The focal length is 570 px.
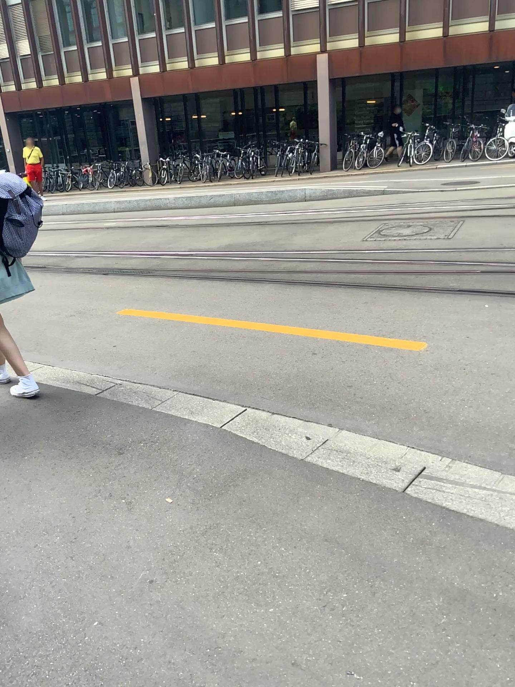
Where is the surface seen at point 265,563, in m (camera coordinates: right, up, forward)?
(0.03, -0.80, 2.00)

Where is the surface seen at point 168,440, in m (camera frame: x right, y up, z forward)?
(-0.44, -0.52, 2.86)

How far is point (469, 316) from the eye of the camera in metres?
4.43

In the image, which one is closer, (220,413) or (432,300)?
(220,413)

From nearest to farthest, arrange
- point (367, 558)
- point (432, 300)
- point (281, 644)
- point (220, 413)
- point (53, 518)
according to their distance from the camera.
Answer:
point (281, 644), point (367, 558), point (53, 518), point (220, 413), point (432, 300)

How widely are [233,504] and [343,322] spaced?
2584 millimetres

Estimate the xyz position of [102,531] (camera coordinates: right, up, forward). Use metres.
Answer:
(-0.60, -0.76, 2.21)

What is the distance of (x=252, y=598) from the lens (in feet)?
6.08

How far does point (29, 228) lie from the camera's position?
10.9 feet

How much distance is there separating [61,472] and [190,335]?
2154 mm

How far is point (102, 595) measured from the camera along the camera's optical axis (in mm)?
1904

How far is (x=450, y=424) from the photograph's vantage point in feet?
9.57

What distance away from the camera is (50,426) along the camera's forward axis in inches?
122

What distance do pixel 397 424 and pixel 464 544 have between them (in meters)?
0.98

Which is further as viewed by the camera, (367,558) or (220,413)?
(220,413)

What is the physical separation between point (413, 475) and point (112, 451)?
1420 mm

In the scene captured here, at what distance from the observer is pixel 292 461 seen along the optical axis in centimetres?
265

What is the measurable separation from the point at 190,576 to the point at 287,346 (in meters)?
2.41

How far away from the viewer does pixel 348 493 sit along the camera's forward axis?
7.81ft

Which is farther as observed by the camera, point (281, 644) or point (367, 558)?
point (367, 558)

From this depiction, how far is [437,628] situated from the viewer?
66.9 inches

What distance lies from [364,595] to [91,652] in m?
0.86

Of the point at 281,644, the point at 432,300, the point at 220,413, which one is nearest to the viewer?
the point at 281,644
